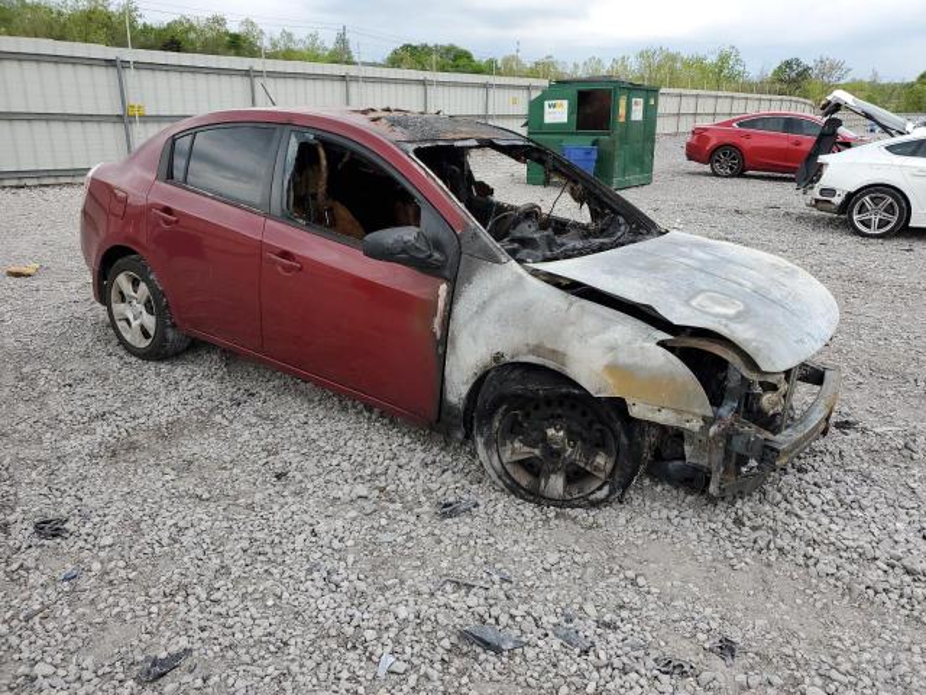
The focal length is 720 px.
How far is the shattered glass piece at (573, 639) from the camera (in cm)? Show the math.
Edge pixels: (554, 626), (591, 648)
True size ≈ 14.9 cm
Size in the image = √((591 − 554)² + (648 − 626)²) = 43 px
Depth = focal length × true size / size in the image = 720 × 14.9 / 43 = 249.5 cm
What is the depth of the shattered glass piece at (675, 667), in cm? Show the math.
Edge pixels: (655, 663), (694, 670)
True size ≈ 13.2 cm
Size in the image = √((694 − 655)² + (670 − 663)²) = 40 px
Depth = focal length × true size / size in the image = 720 × 13.2 / 40 = 237.6 cm
